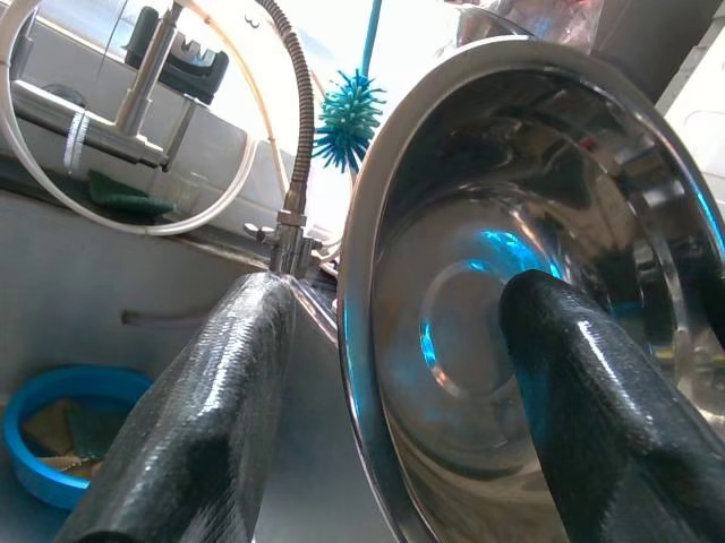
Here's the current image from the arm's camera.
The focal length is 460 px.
dist the surface at x=128, y=242 to the blue dish located at x=57, y=434: 19.3 cm
camera range to the surface at x=128, y=242: 44.8 cm
spatial distance the surface at x=255, y=364 to the surface at x=429, y=229: 8.0 cm
the surface at x=20, y=208 to the surface at x=163, y=164 dist: 12.7 cm
distance from the surface at x=459, y=247 to the surface at x=34, y=393: 46.1 cm
greater camera distance (the blue dish located at x=57, y=434, the surface at x=255, y=364): the blue dish located at x=57, y=434
farther object (the surface at x=34, y=393 | the surface at x=459, y=247): the surface at x=34, y=393
